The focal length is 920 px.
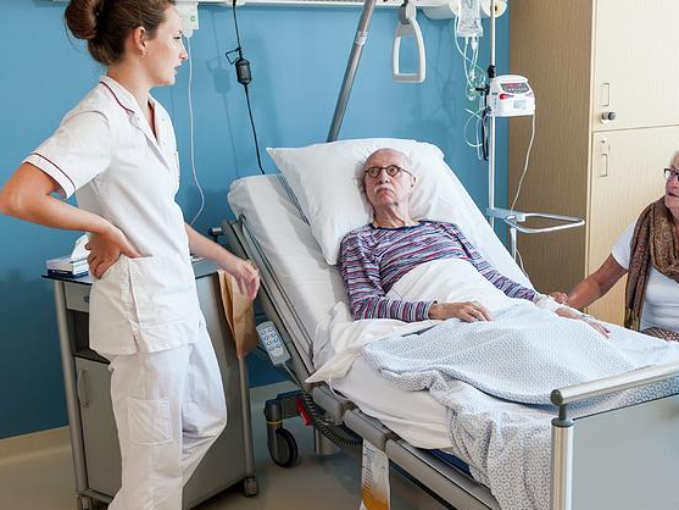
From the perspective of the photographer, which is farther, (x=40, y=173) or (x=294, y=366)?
(x=294, y=366)

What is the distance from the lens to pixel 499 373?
216 cm

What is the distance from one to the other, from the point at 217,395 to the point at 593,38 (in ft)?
6.79

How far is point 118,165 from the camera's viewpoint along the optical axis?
2.19 m

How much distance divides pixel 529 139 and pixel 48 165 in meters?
2.41

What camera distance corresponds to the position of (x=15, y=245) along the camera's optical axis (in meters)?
3.25

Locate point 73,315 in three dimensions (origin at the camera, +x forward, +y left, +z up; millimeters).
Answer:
(2830, 794, -183)

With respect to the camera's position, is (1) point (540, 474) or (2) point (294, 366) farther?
(2) point (294, 366)

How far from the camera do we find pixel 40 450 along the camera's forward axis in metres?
3.41

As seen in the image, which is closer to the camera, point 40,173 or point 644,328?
point 40,173

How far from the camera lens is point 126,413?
231cm

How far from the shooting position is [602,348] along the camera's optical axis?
2.25m

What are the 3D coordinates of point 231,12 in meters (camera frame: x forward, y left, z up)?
(3.45, 0.39, 0.88)

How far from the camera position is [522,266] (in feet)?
13.4

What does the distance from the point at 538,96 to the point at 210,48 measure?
4.54 feet

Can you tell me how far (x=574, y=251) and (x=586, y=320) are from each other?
3.90 ft

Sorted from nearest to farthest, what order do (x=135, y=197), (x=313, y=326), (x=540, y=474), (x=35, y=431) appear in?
(x=540, y=474), (x=135, y=197), (x=313, y=326), (x=35, y=431)

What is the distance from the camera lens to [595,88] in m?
3.60

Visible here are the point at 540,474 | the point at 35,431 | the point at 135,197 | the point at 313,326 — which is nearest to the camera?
the point at 540,474

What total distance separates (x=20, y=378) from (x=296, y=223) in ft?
3.75

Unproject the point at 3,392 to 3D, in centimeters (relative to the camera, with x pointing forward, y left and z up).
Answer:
(332, 118, -48)

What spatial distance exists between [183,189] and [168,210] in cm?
124

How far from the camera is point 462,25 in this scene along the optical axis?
3.23 metres
